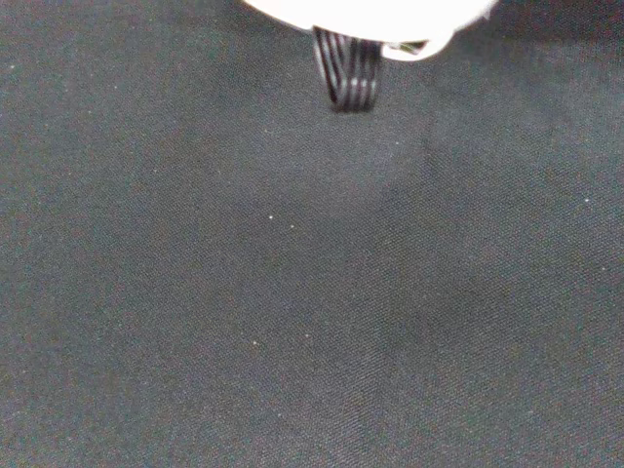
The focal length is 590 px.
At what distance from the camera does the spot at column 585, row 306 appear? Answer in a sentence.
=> Measured from the camera, the spot at column 585, row 306 is 16.3 cm away.
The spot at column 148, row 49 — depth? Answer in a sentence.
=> Seen from the camera, the spot at column 148, row 49 lies at a depth of 20.3 cm.
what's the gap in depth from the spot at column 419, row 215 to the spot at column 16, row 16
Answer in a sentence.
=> The spot at column 16, row 16 is more remote from the camera than the spot at column 419, row 215 by 3.7 cm.
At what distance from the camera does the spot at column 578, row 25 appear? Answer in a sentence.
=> By my estimate, the spot at column 578, row 25 is 18.3 cm from the camera.
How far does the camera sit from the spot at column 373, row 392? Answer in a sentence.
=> Measured from the camera, the spot at column 373, row 392 is 16.4 cm away.
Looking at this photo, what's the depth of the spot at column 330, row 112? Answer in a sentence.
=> The camera is separated from the spot at column 330, row 112 by 18.8 cm.
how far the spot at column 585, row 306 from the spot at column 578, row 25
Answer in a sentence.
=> The 3D distance between the spot at column 585, row 306 and the spot at column 578, row 25 comes to 8.6 cm.
